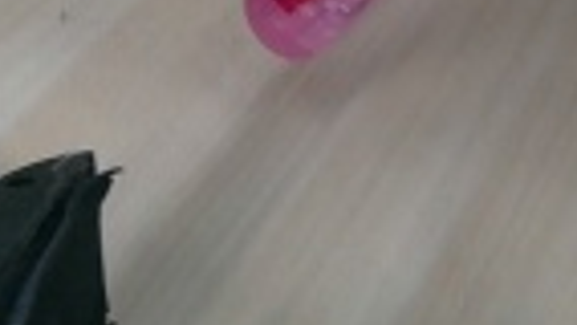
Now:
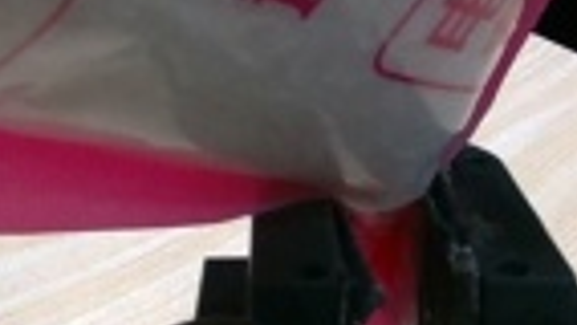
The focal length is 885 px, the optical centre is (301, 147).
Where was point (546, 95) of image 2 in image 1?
out of view
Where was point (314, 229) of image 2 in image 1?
on the gripper
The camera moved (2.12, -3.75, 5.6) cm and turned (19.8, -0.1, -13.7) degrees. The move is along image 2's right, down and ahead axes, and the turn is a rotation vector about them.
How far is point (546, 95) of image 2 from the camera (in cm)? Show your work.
In image 1: out of view, so can't triangulate
Depth ≈ 32.7 cm
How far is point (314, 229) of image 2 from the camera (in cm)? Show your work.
In image 1: it moves with the camera, so can't triangulate
Depth ≈ 8.5 cm
